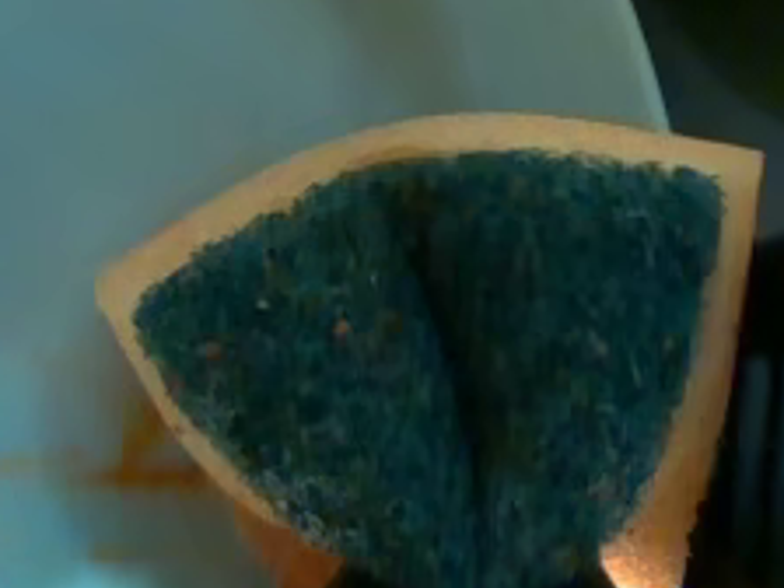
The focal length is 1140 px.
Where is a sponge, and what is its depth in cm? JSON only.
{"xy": [425, 323], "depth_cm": 9.0}
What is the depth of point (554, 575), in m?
0.081
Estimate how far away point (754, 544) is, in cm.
9.5
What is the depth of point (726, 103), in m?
0.160
